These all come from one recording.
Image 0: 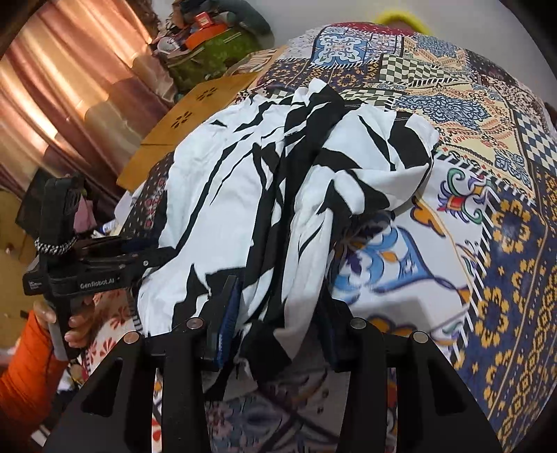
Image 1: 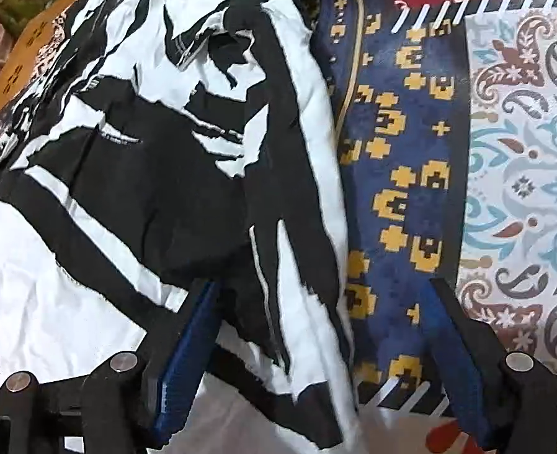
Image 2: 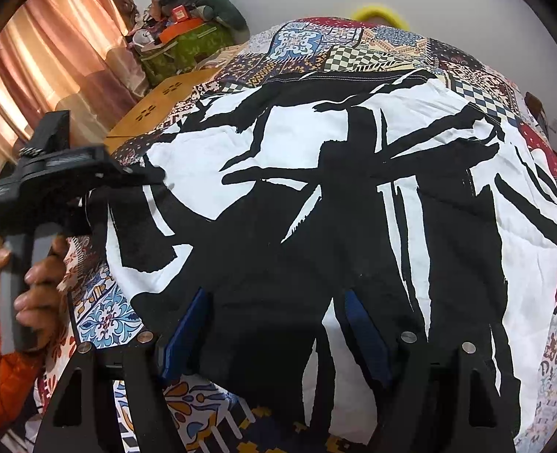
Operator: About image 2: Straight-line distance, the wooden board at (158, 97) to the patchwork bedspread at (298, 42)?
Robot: About 49.2 centimetres apart.
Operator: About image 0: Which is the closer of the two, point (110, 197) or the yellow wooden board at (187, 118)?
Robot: The yellow wooden board at (187, 118) is the nearer one.
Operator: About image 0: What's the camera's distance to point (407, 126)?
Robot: Its depth is about 13.0 centimetres.
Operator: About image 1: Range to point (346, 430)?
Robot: Depth: 9.7 centimetres.
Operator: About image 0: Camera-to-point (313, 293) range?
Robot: Roughly 9.0 centimetres.
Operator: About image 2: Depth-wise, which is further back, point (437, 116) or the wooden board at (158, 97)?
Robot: Probably the wooden board at (158, 97).
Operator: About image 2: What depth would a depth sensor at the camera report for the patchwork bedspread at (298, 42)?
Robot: Depth: 41.5 centimetres.
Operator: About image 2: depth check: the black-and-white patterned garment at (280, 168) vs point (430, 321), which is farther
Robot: My answer is the black-and-white patterned garment at (280, 168).
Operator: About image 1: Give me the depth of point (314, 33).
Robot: Roughly 17.6 centimetres.
